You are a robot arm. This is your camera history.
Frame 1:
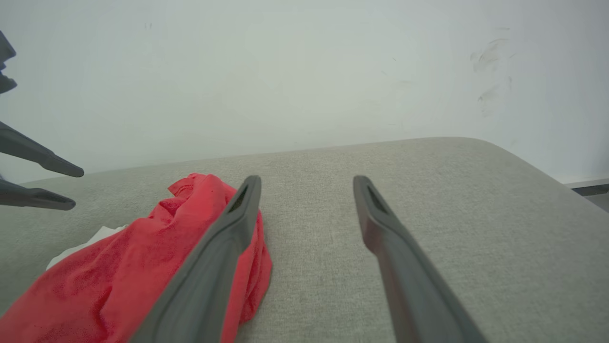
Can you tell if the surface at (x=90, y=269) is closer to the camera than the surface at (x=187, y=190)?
yes

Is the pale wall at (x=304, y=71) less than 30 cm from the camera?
no

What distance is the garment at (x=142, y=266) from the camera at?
15.2 cm

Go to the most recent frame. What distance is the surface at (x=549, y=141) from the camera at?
60.5 cm

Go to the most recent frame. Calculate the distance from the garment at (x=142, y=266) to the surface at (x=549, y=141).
91.8 cm

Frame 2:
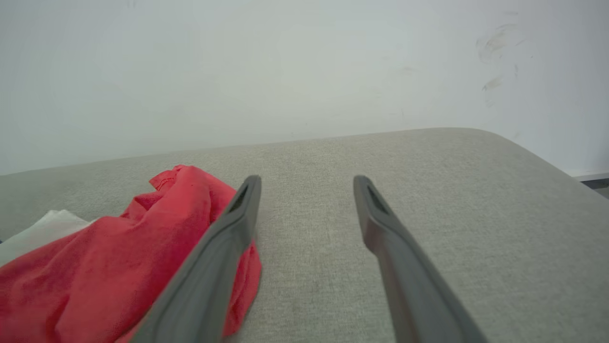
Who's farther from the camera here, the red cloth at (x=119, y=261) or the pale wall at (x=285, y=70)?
the pale wall

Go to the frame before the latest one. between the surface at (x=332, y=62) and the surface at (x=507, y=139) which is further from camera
the surface at (x=507, y=139)

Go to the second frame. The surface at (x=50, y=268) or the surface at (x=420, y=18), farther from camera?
the surface at (x=420, y=18)

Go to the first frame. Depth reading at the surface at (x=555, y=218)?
23.5 cm

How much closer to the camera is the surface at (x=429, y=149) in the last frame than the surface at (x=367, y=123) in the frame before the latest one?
24.8 cm

